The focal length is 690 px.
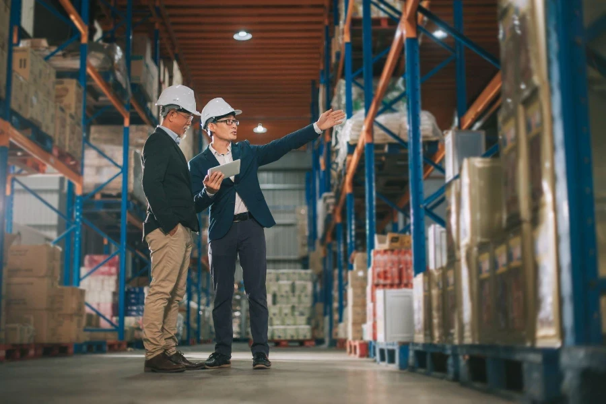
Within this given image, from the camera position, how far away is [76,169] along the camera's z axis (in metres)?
9.80

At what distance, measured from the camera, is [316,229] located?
19.3 metres

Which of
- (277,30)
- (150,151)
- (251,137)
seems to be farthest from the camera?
(251,137)

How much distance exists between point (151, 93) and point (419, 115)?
8085 millimetres

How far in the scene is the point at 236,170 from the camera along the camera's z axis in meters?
4.31

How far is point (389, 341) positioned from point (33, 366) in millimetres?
2906

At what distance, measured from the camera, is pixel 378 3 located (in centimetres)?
979

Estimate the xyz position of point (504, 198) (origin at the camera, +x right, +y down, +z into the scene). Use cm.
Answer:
(79, -1, 271)

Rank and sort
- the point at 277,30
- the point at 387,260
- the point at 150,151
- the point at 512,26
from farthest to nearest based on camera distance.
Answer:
1. the point at 277,30
2. the point at 387,260
3. the point at 150,151
4. the point at 512,26

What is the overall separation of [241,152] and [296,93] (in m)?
14.4

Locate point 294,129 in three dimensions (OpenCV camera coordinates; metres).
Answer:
(-0.26, -2.22, 21.27)

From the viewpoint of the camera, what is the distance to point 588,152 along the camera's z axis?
2117 millimetres

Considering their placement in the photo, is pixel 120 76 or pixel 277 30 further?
pixel 277 30

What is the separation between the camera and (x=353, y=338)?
909 cm

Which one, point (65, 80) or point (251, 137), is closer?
point (65, 80)

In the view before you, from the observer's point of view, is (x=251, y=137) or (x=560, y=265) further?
(x=251, y=137)

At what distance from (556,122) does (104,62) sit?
9.08m

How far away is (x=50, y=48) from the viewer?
33.1 feet

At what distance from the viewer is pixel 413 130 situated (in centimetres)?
556

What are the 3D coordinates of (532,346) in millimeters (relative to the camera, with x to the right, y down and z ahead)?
(781, 492, 2357)

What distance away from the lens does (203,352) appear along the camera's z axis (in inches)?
372

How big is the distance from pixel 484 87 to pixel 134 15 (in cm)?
723

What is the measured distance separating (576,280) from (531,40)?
90 cm
